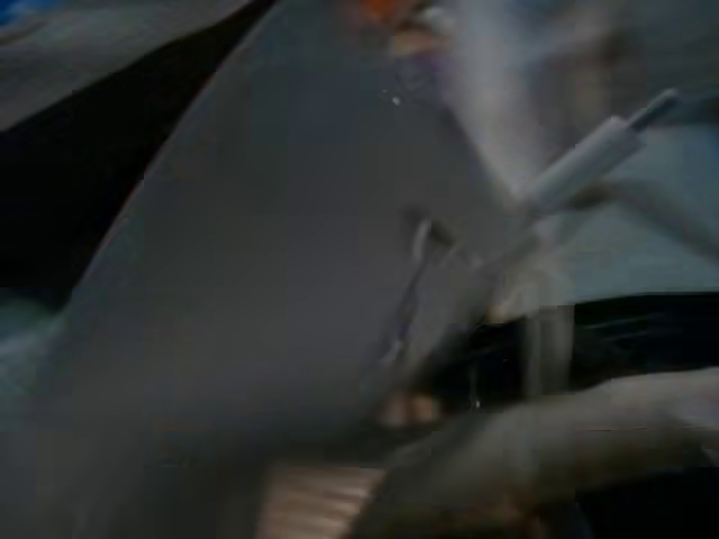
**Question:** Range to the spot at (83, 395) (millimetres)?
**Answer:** 102 mm

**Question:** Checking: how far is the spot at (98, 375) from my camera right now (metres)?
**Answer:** 0.103 m

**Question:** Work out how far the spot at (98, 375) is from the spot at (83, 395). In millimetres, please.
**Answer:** 5 mm

